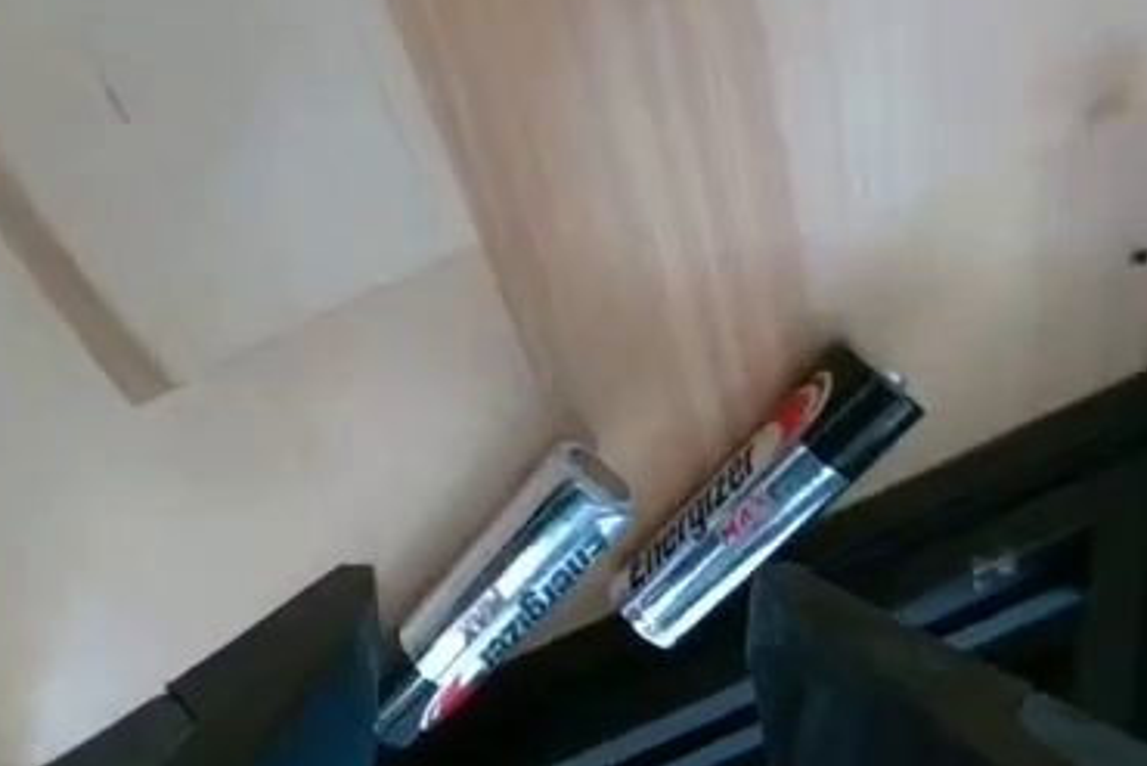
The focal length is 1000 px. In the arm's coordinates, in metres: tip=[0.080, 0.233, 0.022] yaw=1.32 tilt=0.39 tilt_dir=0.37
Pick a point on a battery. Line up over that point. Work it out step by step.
Battery: pixel (553, 531)
Where the gripper would land: (500, 453)
Gap right in the image ≈ 0.005 m
Gap up in the image ≈ -0.007 m
Image right, in the arm's axes = (cos(yaw), sin(yaw)) = (cos(1.32), sin(1.32)) = (0.248, 0.969)
Image up, in the arm's axes = (-sin(yaw), cos(yaw)) = (-0.969, 0.248)
Move = gap right · image right + gap up · image up = 0.005 · (0.248, 0.969) + (-0.007) · (-0.969, 0.248) = (0.008, 0.003) m
Target = tip + move = (0.080, 0.233) + (0.008, 0.003) = (0.088, 0.236) m
Distance to move = √(0.008² + 0.003²) = 0.009 m
Already lined up (within 0.02 m)? 0.009 < 0.02, so yes
